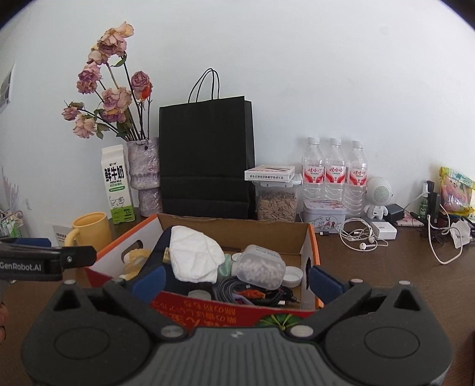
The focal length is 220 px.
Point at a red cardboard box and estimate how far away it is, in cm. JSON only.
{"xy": [294, 240], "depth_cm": 41.7}
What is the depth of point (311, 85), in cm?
51.9
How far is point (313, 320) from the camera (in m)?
0.06
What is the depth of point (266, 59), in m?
0.52
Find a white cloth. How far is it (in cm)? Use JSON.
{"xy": [196, 256], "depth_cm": 29.8}
